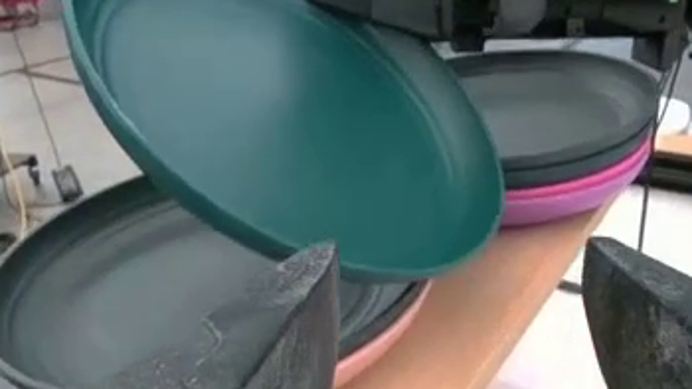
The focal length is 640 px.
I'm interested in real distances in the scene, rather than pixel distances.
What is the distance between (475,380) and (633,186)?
0.510 metres

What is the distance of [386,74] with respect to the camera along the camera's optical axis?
34.4 cm

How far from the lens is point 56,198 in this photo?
9.114 ft

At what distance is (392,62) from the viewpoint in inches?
13.67

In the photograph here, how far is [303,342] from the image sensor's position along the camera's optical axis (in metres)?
0.083

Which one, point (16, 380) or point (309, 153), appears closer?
point (16, 380)

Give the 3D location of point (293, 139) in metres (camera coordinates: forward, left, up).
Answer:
(0.289, 0.023, 0.025)

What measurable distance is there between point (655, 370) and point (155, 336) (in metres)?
0.244

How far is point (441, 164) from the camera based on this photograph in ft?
1.049

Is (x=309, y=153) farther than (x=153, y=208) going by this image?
No

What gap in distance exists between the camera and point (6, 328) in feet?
0.886

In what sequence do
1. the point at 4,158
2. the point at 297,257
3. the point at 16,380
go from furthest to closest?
the point at 4,158, the point at 16,380, the point at 297,257

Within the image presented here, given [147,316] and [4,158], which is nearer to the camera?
[147,316]

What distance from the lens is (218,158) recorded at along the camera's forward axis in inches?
9.99

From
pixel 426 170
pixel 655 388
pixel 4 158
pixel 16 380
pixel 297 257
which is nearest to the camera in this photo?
pixel 655 388

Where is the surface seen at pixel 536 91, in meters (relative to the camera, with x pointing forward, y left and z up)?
(0.418, -0.128, 0.069)

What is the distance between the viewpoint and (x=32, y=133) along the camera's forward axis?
3512 mm

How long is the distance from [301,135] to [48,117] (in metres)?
3.827

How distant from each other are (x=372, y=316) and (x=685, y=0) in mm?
268

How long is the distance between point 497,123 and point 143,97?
0.764 feet

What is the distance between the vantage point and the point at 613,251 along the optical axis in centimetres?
9.4

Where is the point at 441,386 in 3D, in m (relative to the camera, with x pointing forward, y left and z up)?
(0.254, -0.038, -0.076)

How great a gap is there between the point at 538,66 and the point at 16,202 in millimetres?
2730
